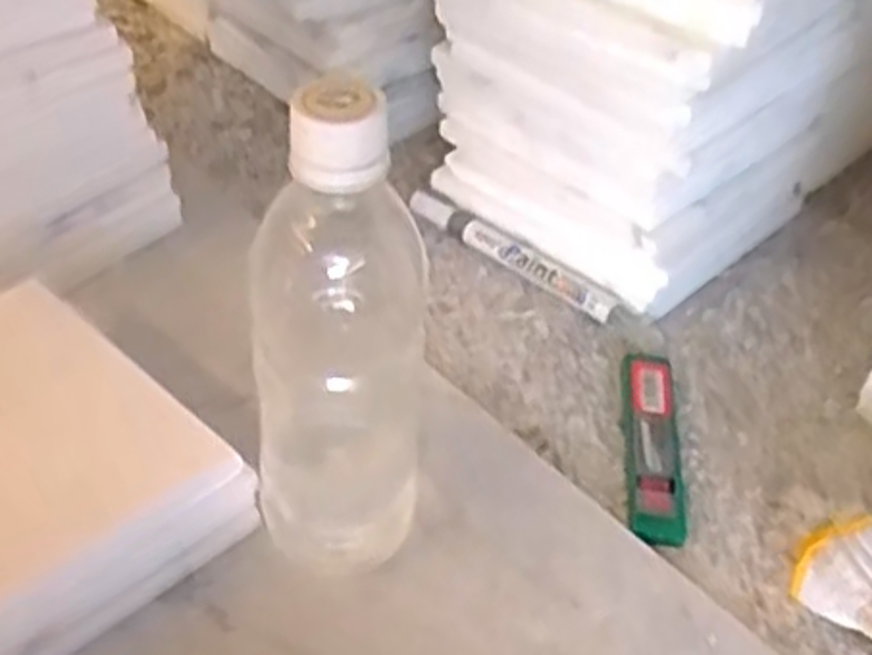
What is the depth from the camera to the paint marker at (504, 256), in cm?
61.5
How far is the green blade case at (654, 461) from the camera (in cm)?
51.8
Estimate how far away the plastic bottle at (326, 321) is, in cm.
40.3
